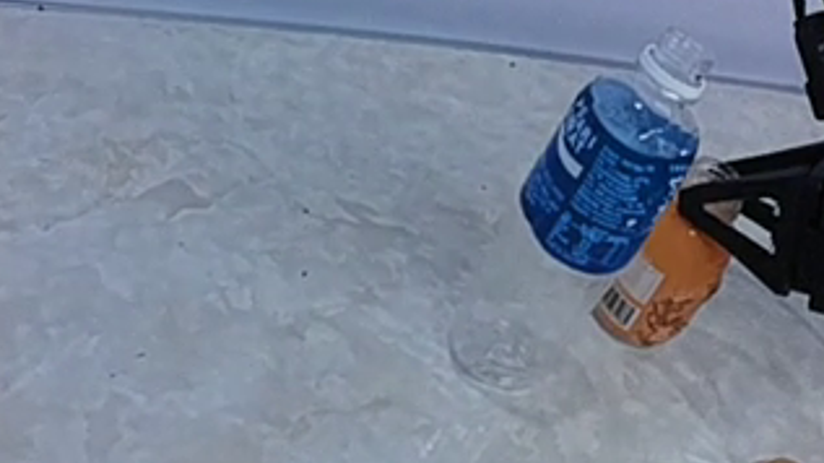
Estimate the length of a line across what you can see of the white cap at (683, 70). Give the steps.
Real span ≈ 3.0 cm
Endpoints: (656, 42), (703, 90)
Span in pixels = √((703 − 656)² + (90 − 42)²) = 67 px
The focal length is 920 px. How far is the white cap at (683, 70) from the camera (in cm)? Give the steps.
Distance = focal length × real span ÷ span in pixels = 920 × 3.0 ÷ 67 = 41.2 cm
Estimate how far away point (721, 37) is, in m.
0.934
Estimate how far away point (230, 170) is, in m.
0.543
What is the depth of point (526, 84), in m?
0.764
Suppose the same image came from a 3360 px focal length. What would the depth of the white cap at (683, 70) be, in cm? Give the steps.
Distance = focal length × real span ÷ span in pixels = 3360 × 3.0 ÷ 67 = 150.4 cm
